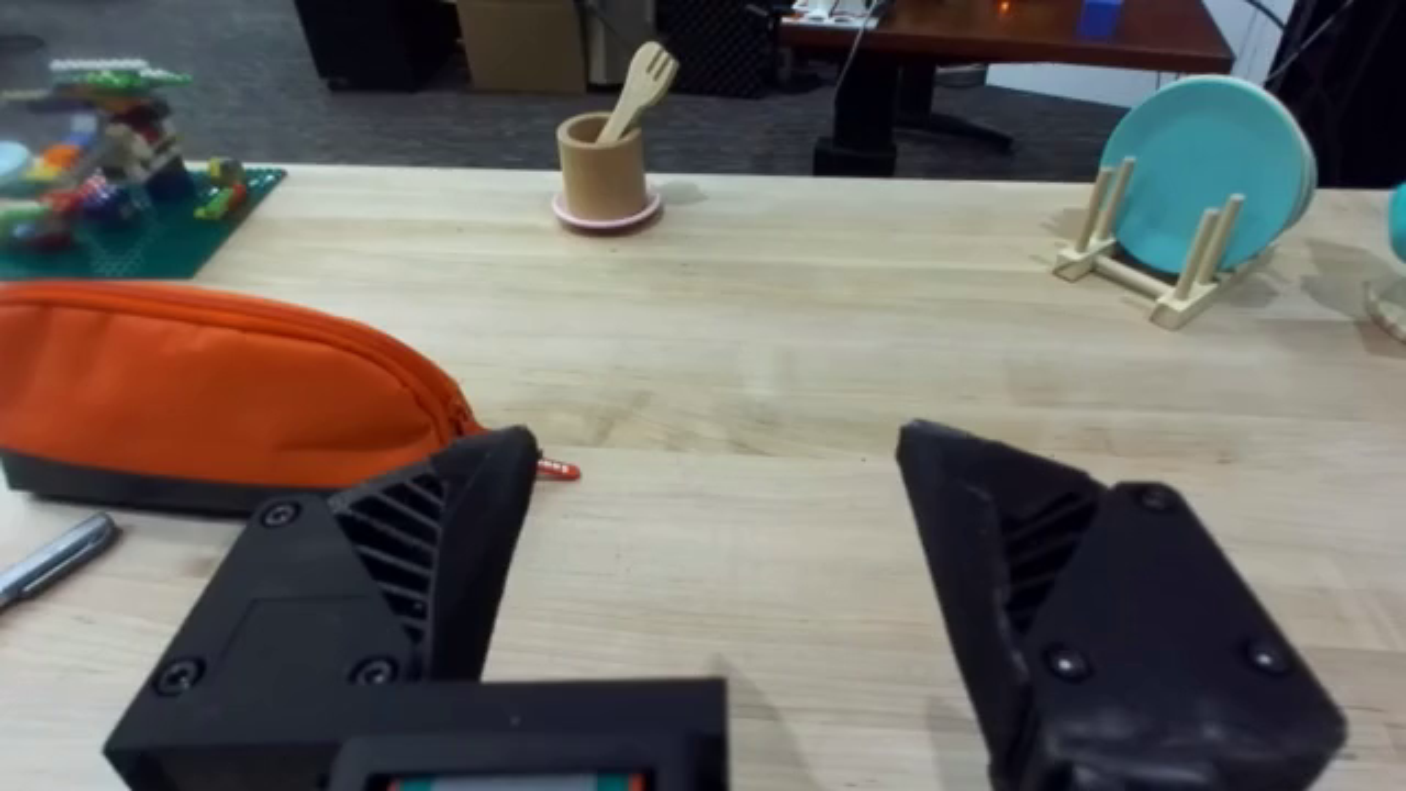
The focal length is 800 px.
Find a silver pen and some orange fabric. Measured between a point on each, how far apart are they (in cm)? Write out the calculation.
Silver pen: at (80, 546), depth: about 35.0 cm
Orange fabric: at (172, 381), depth: about 33.4 cm
Gap across the image: about 8.8 cm
Depth gap = 35.0 - 33.4 = 1.6 cm
Straight-line distance = sqrt(gap across the image^2 + depth gap^2) = sqrt(8.8^2 + 1.6^2) = 8.9 cm
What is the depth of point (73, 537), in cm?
35.0
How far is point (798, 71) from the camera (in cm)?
328.9
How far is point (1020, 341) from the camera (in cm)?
46.7
